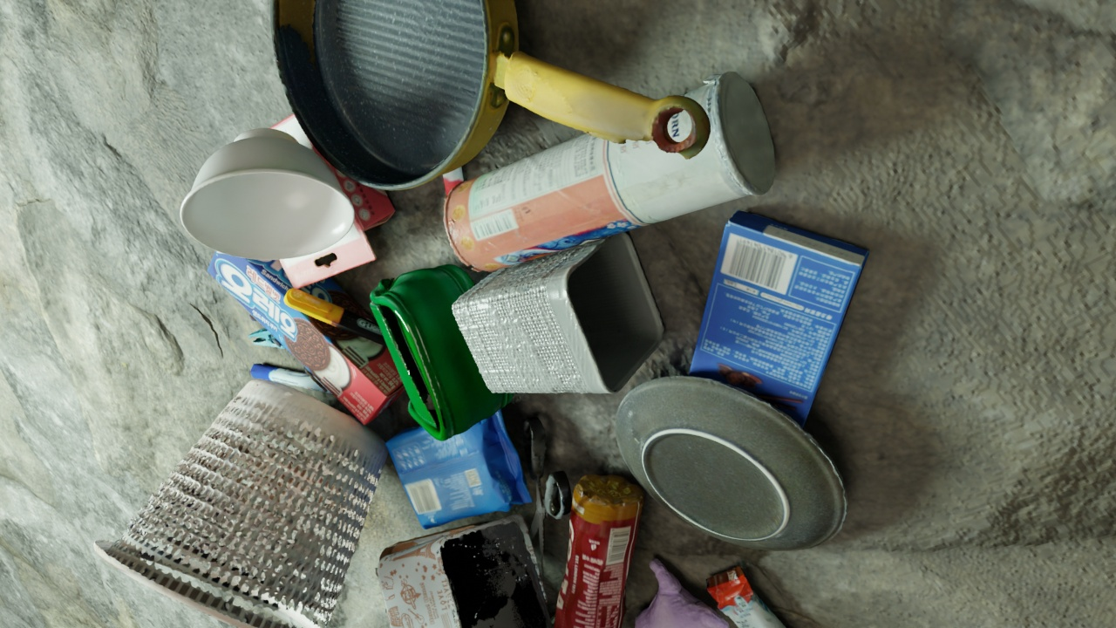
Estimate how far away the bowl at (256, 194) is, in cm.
58.9
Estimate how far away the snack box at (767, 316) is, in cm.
53.0
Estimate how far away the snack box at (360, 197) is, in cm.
66.3
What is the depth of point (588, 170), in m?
0.48
